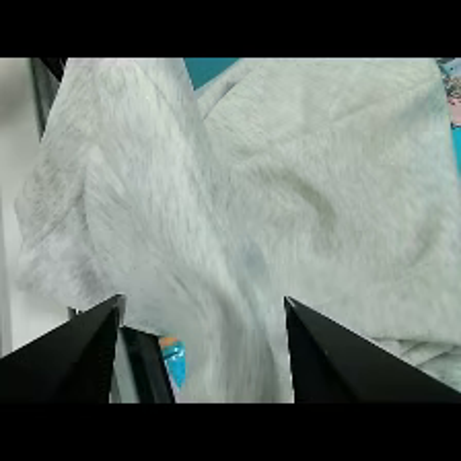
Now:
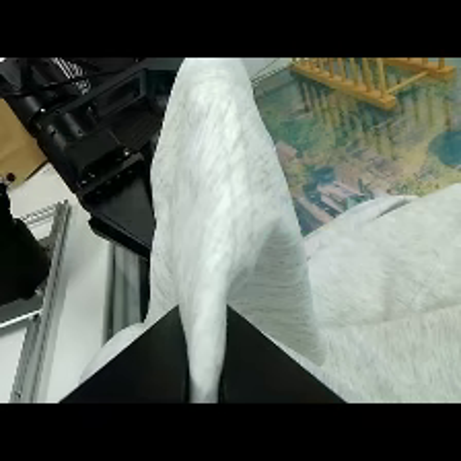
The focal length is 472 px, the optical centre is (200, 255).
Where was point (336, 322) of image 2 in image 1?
[266, 135]
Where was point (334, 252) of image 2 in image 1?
[261, 72]
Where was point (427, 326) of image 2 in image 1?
[342, 129]
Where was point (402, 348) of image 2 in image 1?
[322, 150]
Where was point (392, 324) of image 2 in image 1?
[313, 131]
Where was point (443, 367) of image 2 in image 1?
[354, 160]
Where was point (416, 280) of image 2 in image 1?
[334, 91]
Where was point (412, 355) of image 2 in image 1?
[330, 154]
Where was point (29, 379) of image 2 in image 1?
out of view
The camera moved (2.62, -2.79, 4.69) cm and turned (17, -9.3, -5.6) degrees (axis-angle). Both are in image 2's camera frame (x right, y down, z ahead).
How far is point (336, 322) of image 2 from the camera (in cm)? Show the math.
Match in image 1: (266, 135)
Lens distortion: small
Without the rotation = (266, 135) rotated by (-17, 9.3, 5.6) degrees = (349, 287)
Disparity in y = 287 − 322 = -35 px
Pixels from centre = 287 − 255 = 32 px
Depth = (focal length × move down − pixels from centre × move ahead) / disparity = (472 × (-2.79) − 32 × 4.69) / (-35) = (-1316.88 − 150.08) / (-35) = -1466.96 / (-35) = 41.9 cm
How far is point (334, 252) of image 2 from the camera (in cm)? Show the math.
Match in image 1: (261, 72)
Lens distortion: small
Without the rotation = (261, 72) rotated by (-17, 9.3, 5.6) degrees = (346, 227)
Disparity in y = 227 − 252 = -25 px
Pixels from centre = 227 − 255 = -28 px
Depth = (focal length × move down − pixels from centre × move ahead) / disparity = (472 × (-2.79) − (-28) × 4.69) / (-25) = (-1316.88 − (-131.32)) / (-25) = -1185.56 / (-25) = 47.4 cm
